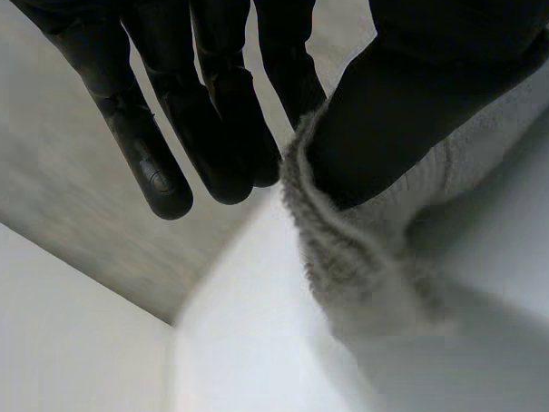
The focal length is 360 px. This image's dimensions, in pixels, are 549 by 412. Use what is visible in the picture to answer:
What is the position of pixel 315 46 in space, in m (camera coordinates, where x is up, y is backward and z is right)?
(0.302, -0.674, 0.077)

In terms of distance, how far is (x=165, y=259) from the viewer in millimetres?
666

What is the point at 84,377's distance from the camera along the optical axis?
1.482ft

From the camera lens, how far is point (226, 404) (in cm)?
36.8

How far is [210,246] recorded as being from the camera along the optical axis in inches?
26.90

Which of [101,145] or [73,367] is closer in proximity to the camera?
[73,367]

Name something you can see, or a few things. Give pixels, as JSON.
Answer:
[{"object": "towel", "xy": [361, 259]}]

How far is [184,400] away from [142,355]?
14.2 cm

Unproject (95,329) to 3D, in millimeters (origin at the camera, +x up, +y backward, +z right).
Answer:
(-188, -532, -271)

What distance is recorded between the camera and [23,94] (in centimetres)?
56.4

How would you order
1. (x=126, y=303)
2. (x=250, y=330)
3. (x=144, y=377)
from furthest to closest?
(x=126, y=303), (x=144, y=377), (x=250, y=330)

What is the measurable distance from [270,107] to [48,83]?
374mm

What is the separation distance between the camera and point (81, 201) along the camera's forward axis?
0.61 m

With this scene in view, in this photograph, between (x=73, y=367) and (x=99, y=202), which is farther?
(x=99, y=202)

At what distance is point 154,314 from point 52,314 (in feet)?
0.66

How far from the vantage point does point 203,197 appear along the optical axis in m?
0.67

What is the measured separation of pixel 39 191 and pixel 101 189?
9.7cm

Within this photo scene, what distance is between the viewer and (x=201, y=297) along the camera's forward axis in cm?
62.2
